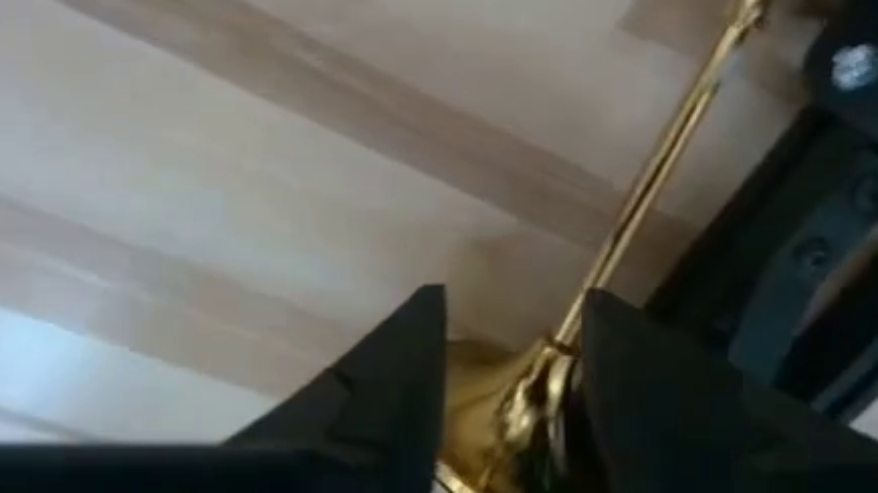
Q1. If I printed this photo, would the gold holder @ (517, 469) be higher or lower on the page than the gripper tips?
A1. lower

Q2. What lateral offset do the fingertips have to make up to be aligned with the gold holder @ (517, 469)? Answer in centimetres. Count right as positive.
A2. +0.7

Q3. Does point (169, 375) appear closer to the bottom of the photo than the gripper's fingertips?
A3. yes

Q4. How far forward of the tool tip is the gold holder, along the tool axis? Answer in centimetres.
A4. 4.0

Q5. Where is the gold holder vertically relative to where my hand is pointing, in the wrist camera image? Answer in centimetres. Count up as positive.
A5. -7.1

